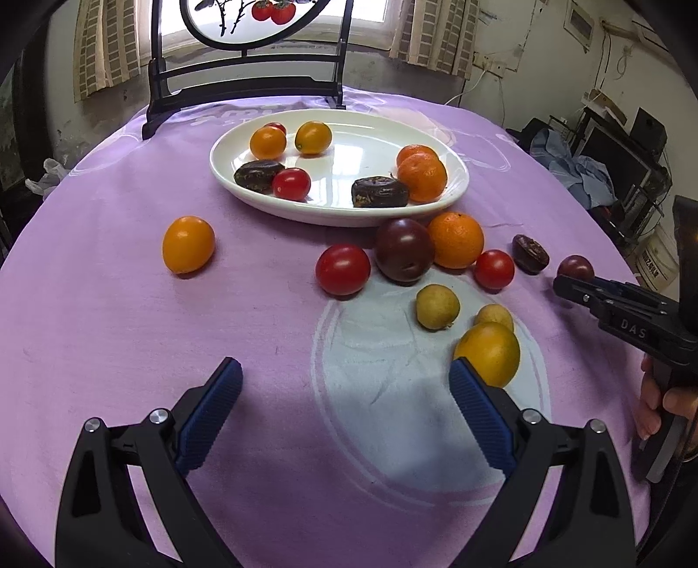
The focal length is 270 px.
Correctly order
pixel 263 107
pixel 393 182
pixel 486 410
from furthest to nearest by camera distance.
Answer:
pixel 263 107 > pixel 393 182 > pixel 486 410

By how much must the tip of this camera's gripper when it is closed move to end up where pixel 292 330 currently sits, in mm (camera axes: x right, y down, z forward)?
(-29, -11, 15)

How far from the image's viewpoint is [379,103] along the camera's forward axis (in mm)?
439

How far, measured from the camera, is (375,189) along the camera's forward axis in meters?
0.185

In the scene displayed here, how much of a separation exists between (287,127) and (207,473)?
1.146ft

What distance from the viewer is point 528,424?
0.060 meters

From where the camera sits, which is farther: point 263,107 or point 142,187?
point 263,107

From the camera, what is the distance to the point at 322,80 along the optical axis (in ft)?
2.738

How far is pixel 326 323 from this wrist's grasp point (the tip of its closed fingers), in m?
0.027

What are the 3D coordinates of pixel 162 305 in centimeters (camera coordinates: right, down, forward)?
(-11.5, 1.1, 14.0)

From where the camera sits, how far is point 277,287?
0.532ft

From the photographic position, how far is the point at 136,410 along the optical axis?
99 mm

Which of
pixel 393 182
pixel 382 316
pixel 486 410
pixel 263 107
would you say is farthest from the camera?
pixel 263 107

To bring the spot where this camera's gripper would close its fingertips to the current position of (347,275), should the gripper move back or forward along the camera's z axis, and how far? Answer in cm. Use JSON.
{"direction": "forward", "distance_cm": 2.0}

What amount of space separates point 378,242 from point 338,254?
0.090 ft

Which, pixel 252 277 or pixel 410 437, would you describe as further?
pixel 252 277

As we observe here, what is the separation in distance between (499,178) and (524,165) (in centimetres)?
14.6

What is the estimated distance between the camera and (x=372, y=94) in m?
0.481

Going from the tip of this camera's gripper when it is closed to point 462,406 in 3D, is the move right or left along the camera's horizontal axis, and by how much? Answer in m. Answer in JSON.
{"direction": "right", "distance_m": 0.050}

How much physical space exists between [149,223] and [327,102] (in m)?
0.394

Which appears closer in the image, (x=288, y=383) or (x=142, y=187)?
(x=288, y=383)

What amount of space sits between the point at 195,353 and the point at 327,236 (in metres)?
0.121

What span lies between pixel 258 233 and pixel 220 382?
123 mm

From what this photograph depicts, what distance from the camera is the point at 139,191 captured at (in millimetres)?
205

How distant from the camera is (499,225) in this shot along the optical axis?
24.5cm

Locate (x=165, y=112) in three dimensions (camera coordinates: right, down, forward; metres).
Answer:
(-0.345, -0.337, 0.346)

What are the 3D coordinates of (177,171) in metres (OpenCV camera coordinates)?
(-0.182, -0.125, 0.230)
